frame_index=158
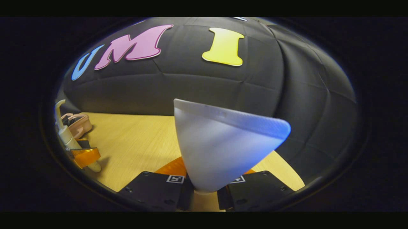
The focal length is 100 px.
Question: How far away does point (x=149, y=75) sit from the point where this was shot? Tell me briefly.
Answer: 11 inches or so.

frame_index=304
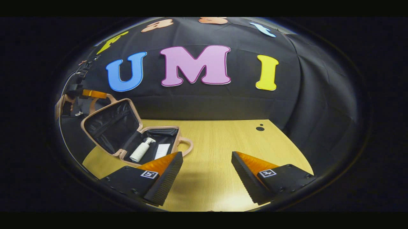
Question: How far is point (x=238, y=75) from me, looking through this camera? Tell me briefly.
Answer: Point (x=238, y=75) sits about 18 inches away.

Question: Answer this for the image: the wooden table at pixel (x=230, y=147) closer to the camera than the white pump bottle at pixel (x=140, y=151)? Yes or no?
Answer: no

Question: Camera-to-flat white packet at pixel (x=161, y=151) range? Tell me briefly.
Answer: That's 15 inches.

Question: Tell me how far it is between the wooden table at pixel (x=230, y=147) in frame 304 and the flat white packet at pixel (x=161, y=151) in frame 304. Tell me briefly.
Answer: Just about 12 inches.

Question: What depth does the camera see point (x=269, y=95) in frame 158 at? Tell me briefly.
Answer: It's roughly 16 inches from the lens.

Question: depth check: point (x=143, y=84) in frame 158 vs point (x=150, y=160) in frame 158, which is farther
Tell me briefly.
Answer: Farther: point (x=143, y=84) in frame 158

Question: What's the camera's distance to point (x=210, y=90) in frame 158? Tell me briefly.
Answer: Estimated at 15 inches.

